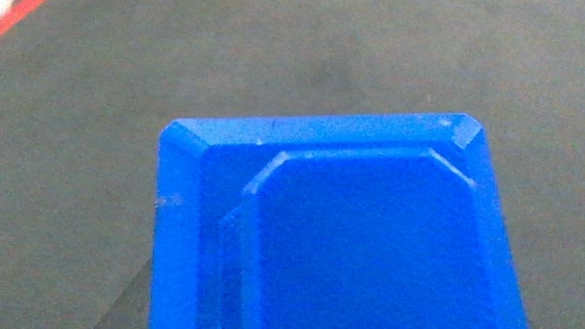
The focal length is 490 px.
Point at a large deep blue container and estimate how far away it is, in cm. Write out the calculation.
Location: (334, 271)
Endpoints: (153, 263), (512, 263)
Size in the image = 512 - 153 = 359 px
Physical size ≈ 4.7 cm
Distance from the camera = focal length * physical size / size in the image = 490 * 4.7 / 359 = 6.4 cm
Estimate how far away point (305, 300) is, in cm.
6.2
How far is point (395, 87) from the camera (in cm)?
63.0
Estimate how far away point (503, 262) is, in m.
0.06
